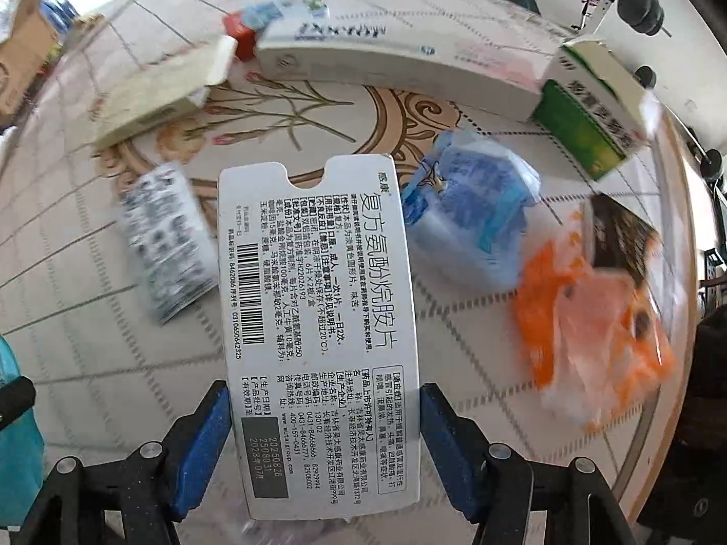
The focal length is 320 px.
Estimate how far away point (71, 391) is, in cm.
17.5
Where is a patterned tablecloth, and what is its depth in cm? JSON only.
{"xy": [70, 315], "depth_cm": 17.8}
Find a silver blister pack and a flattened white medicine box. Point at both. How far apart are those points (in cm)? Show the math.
Silver blister pack: pixel (168, 243), depth ≈ 17.4 cm
Flattened white medicine box: pixel (317, 289), depth ≈ 12.1 cm
Gap in the image plane ≈ 9.5 cm
Depth gap = 17.4 - 12.1 = 5.3 cm
Distance = √(gap in the image plane² + depth gap²) = √(9.5² + 5.3²) = 10.9 cm
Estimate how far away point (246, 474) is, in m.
0.117
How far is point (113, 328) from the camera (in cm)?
17.3
